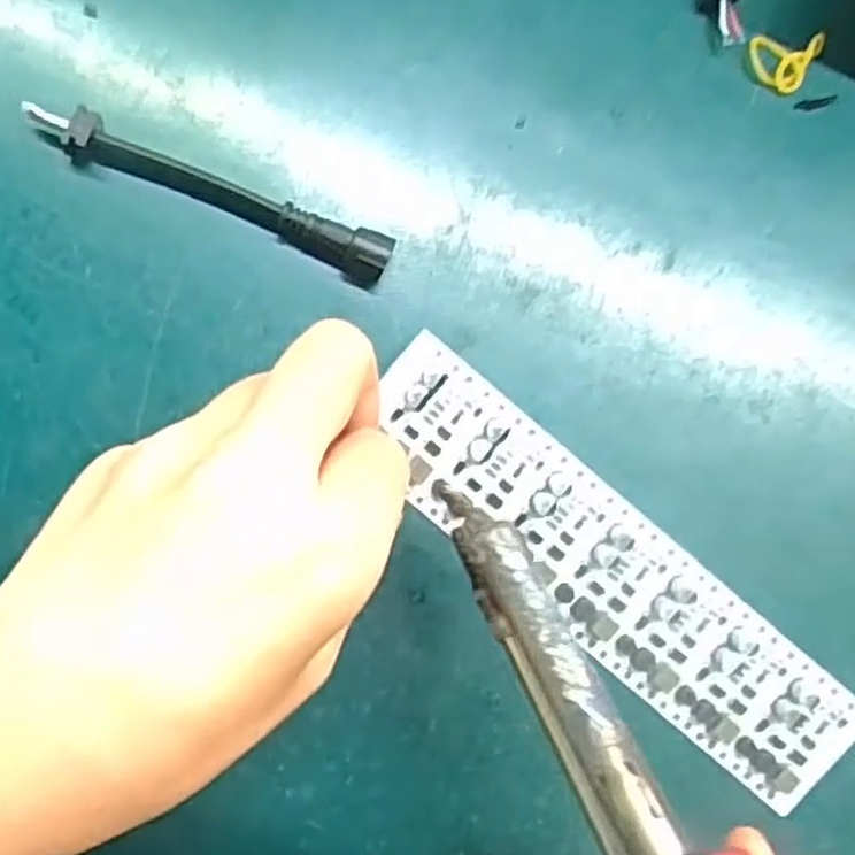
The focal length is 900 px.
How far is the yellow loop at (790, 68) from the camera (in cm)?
29.1
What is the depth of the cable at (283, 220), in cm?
26.0
